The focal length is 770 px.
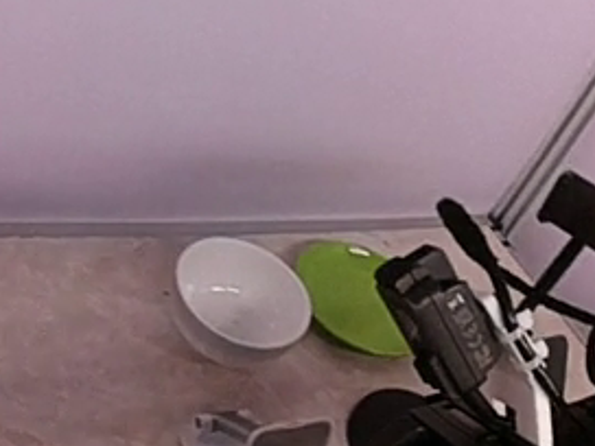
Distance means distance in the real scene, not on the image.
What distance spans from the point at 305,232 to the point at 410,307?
1.910 feet

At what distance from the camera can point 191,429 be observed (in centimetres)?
58.1

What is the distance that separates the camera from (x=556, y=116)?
960 mm

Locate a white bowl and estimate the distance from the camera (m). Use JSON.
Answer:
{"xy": [241, 298], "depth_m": 0.677}

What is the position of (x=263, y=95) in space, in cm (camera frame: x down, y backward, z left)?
(-11.8, -70.9, 3.2)

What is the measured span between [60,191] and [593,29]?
635mm

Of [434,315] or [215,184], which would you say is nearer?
[434,315]

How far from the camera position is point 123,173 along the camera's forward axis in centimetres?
70.2

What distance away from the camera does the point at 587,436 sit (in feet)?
0.994

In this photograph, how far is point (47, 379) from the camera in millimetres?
558

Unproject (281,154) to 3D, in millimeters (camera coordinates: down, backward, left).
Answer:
(-69, -779, 17)

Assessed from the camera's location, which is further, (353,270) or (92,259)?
(353,270)

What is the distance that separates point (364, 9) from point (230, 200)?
0.785 ft

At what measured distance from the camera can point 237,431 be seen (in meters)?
0.543

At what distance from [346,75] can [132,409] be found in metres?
0.374

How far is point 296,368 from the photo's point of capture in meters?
0.679

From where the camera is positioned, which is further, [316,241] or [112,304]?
[316,241]

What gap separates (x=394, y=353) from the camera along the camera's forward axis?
73.4 centimetres
